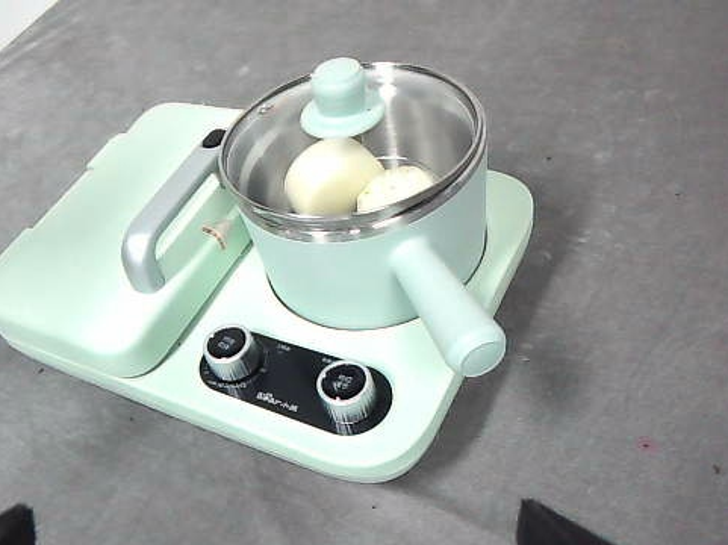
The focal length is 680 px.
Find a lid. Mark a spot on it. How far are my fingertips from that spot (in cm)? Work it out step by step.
Where the fingertips would meet: at (281, 525), depth ≈ 12.3 cm
Lid: at (412, 117), depth ≈ 43.6 cm
Ahead = object depth − fingertip depth = 43.6 − 12.3 = 31.3 cm
Right of the fingertips ≈ 8.6 cm
Down from the fingertips ≈ -18.5 cm
Distance = √(ahead² + right² + down²) = √(31.3² + 8.6² + (-18.5)²) = 37.4 cm
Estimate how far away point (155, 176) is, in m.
0.535
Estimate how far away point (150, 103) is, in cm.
78.4
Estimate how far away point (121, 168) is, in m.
0.553
